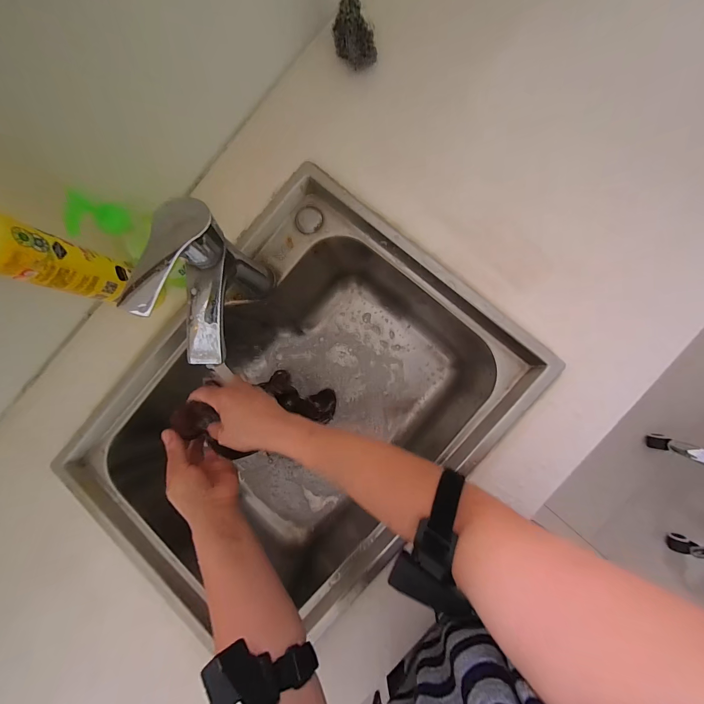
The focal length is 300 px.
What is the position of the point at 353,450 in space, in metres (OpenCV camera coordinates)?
(0.001, 0.101, 0.312)

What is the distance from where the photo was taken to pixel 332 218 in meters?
0.43

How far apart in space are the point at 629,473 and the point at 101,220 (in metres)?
1.60

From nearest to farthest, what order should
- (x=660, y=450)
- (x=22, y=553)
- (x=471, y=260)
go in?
1. (x=471, y=260)
2. (x=22, y=553)
3. (x=660, y=450)

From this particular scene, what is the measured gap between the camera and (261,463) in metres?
0.62

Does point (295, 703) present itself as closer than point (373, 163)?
Yes

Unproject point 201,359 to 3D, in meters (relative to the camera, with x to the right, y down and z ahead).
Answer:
(-0.153, 0.008, 0.308)

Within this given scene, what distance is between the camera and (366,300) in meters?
0.61

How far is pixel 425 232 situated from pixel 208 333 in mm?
302

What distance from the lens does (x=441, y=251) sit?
40.4 cm

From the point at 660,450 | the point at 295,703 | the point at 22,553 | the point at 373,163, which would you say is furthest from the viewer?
the point at 660,450

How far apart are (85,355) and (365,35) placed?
61.3cm

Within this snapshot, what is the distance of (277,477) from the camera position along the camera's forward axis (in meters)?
0.62

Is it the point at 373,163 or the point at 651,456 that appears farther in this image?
the point at 651,456

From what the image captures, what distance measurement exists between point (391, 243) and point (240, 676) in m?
0.45

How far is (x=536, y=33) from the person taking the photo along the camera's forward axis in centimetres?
54.9

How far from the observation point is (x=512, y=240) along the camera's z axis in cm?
39.1

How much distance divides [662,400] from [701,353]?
227 millimetres

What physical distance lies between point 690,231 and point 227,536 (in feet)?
2.15

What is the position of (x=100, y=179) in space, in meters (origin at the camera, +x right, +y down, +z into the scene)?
(-0.366, -0.251, 0.440)

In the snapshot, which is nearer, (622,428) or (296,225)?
(296,225)

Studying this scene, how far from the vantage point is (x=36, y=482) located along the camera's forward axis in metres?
0.77

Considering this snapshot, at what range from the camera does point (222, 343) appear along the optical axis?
312 mm
